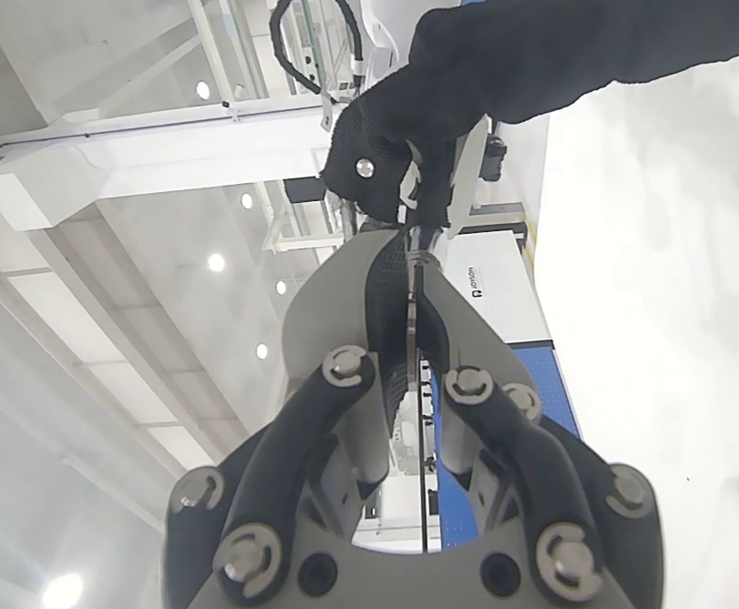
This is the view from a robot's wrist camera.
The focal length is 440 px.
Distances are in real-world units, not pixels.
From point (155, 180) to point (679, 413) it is four hundred fifty-seven centimetres.
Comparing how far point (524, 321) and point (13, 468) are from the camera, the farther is point (13, 468).
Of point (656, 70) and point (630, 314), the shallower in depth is point (656, 70).
